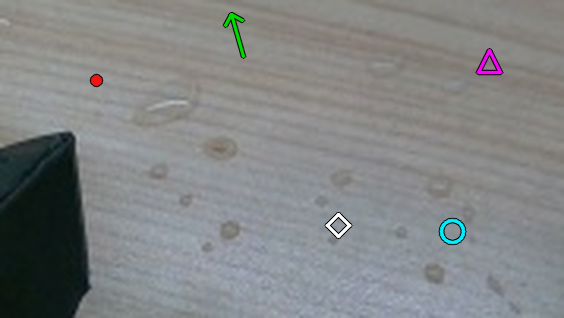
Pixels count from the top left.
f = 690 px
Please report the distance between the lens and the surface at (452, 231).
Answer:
4.7 inches.
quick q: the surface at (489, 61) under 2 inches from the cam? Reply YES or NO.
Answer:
NO.
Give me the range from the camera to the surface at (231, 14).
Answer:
5.8 inches.
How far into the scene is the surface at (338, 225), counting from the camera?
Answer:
4.9 inches.
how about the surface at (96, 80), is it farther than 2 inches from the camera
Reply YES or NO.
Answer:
YES.
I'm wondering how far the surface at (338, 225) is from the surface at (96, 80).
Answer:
2.4 inches.
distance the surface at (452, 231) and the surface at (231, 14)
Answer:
2.6 inches.
